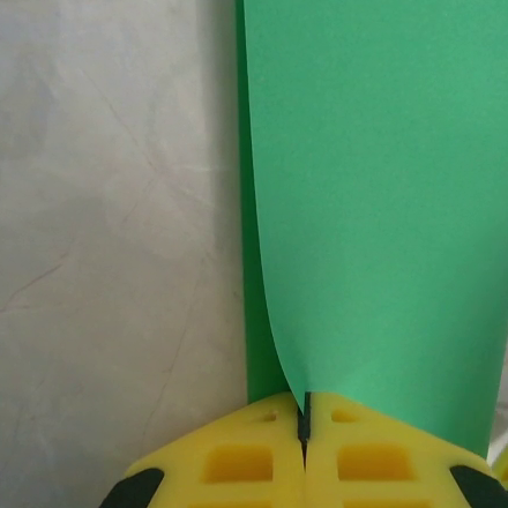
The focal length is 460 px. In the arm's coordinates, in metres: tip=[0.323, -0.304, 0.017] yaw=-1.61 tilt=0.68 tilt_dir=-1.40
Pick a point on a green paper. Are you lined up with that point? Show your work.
Green paper: at (401, 83)
Where the gripper would land if lowered straight down: (298, 413)
Gap right in the image: about 0.024 m
Gap up in the image: about 0.064 m
Image right, in the arm's axes = (cos(yaw), sin(yaw)) = (cos(-1.61), sin(-1.61)) = (-0.039, -0.999)
Image up, in the arm's axes = (-sin(yaw), cos(yaw)) = (0.999, -0.039)
Move = gap right * image right + gap up * image up = 0.024 * (-0.039, -0.999) + 0.064 * (0.999, -0.039) = (0.063, -0.026) m
Target = tip + move = (0.323, -0.304) + (0.063, -0.026) = (0.386, -0.330) m
Length of the move = sqrt(0.063^2 + (-0.026)^2) = 0.068 m
Lined up (within 0.02 m)? 0.068 >= 0.02, so no
